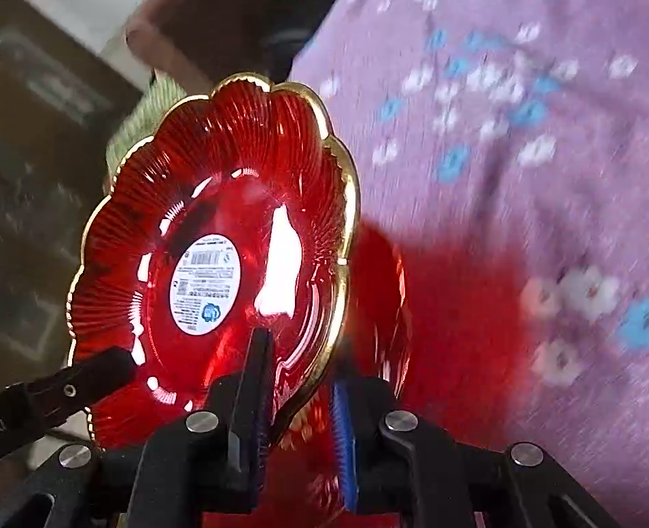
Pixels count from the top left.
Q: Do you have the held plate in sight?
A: yes
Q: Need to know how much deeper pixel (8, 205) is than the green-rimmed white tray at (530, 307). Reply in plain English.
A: The camera can't see the green-rimmed white tray from here.
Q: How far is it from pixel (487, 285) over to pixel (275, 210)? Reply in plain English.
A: They're about 10.2cm apart.
